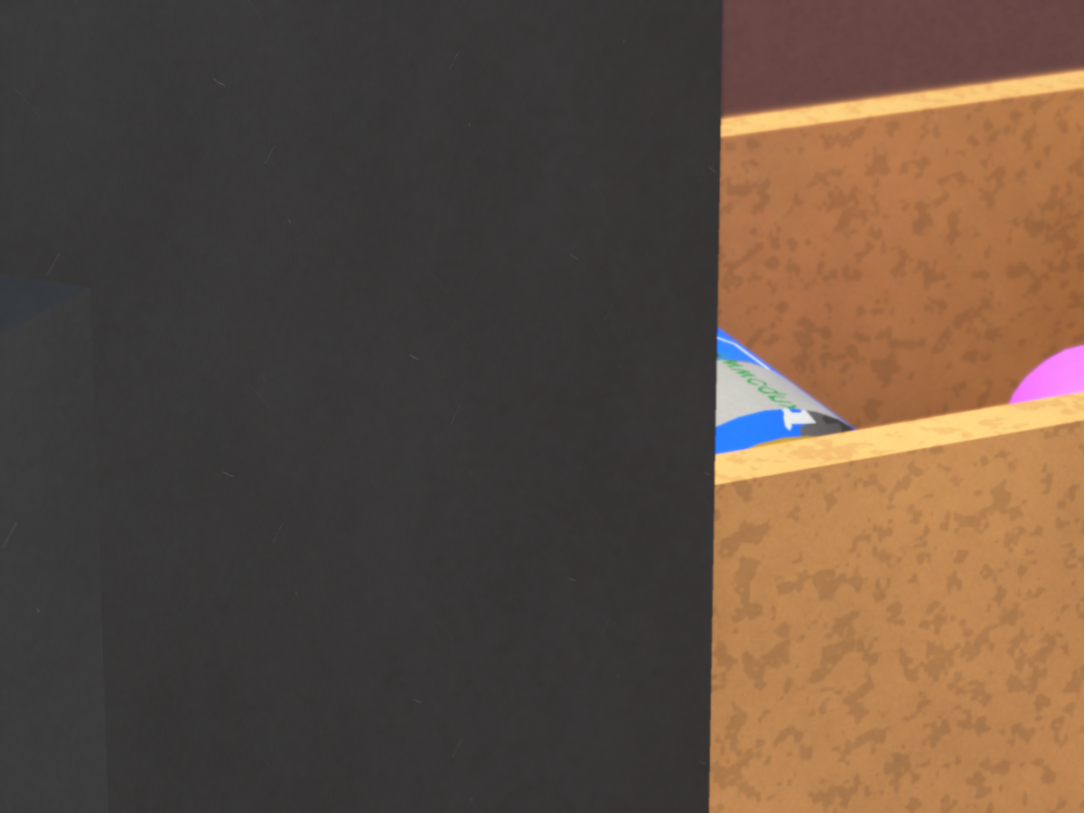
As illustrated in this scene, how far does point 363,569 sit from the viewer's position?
572mm

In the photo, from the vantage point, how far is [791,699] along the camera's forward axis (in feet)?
2.356

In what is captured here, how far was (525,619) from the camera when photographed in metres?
0.624

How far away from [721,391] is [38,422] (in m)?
0.346

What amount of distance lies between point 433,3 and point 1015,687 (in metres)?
0.226

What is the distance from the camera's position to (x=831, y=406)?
93.3 centimetres

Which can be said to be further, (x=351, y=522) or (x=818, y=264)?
(x=818, y=264)

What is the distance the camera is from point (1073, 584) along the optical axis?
29.07 inches

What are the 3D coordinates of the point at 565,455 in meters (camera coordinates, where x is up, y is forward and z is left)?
(-0.007, 0.628, -0.003)

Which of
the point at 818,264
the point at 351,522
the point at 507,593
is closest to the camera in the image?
the point at 351,522

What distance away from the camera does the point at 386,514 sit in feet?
1.888

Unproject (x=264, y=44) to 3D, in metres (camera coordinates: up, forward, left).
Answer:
(0.045, 0.524, 0.035)

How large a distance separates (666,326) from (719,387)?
118 millimetres

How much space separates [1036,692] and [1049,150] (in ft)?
0.743

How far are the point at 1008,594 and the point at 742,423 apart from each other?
0.202 ft

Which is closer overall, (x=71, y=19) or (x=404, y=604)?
(x=71, y=19)

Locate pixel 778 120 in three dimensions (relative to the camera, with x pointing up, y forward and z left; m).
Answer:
(0.063, 0.911, -0.052)

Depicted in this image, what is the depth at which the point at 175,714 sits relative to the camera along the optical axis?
0.529 meters

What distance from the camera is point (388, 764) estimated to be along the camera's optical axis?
1.929ft

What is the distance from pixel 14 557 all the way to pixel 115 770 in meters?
0.086

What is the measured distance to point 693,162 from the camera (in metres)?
0.656

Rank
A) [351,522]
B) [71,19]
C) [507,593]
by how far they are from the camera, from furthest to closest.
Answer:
[507,593] → [351,522] → [71,19]
